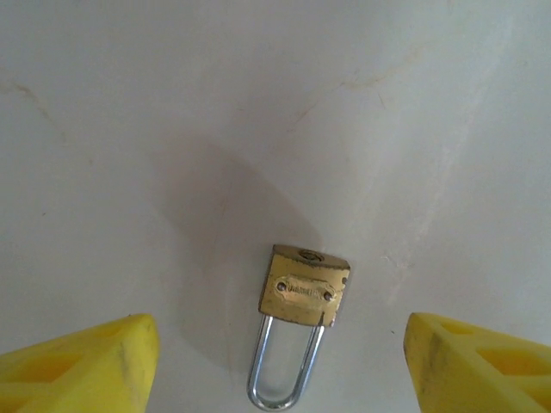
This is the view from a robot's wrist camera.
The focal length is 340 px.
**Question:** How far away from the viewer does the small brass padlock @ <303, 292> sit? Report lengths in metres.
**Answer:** 0.124 m

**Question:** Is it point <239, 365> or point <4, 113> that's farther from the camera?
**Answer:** point <239, 365>

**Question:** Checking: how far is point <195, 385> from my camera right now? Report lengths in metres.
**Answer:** 0.148 m

